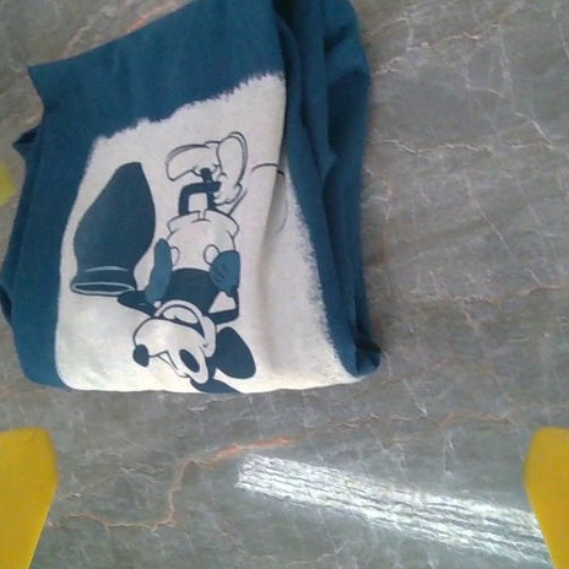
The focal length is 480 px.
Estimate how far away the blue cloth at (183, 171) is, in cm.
24.3
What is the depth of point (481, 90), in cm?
21.4
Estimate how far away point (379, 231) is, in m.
0.236
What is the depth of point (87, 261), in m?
0.263
